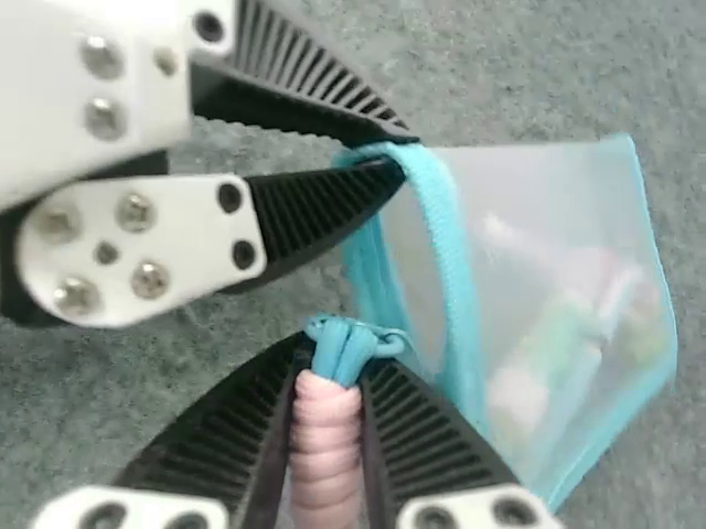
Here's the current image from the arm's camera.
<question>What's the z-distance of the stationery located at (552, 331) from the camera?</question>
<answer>0.25 m</answer>
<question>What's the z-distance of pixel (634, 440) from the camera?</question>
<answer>0.27 m</answer>
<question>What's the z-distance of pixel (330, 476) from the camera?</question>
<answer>0.11 m</answer>
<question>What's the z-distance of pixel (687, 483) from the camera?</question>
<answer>0.27 m</answer>
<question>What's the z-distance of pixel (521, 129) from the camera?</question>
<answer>0.29 m</answer>
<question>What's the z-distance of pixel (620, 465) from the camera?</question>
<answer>0.26 m</answer>
